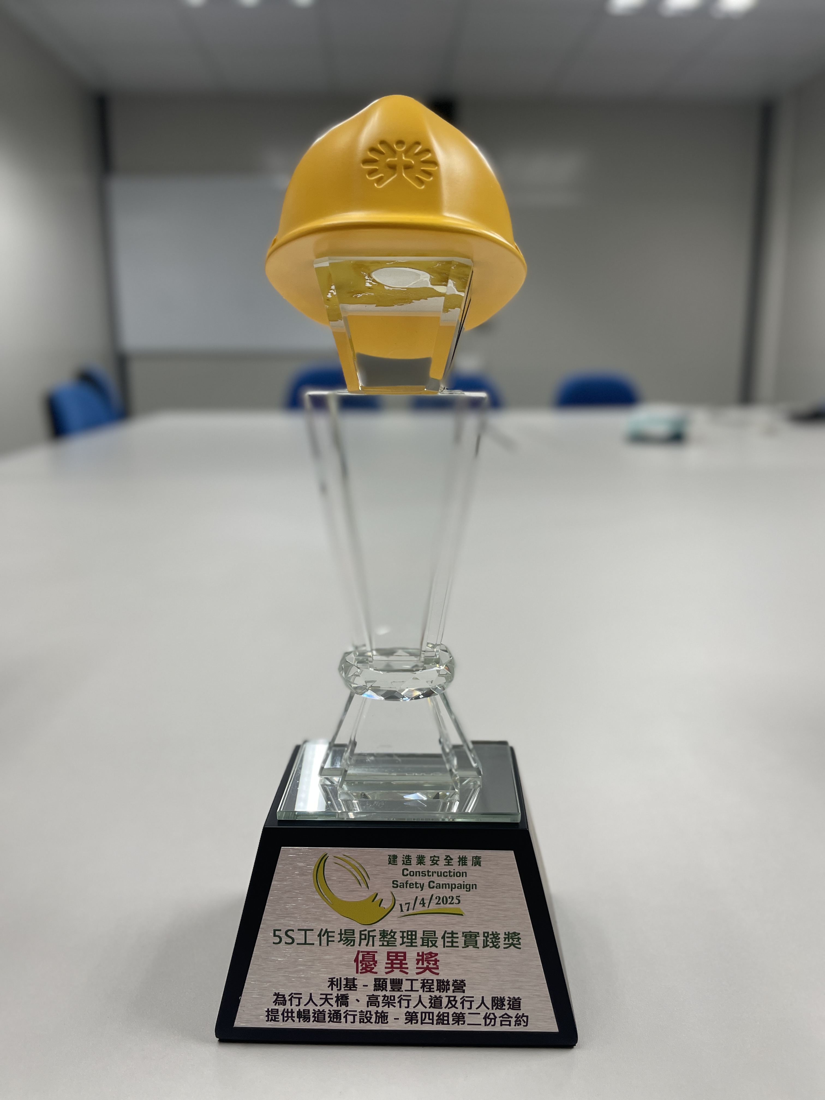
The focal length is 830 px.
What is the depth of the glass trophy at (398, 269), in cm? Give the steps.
Opposite edges: (416, 100), (398, 1042)
Real size: about 34.7 cm
Size in pixels = sqrt((416 - 398)^2 + (1042 - 100)^2) = 942 px
Distance from the camera = focal length * real size / size in pixels = 830 * 34.7 / 942 = 30.6 cm
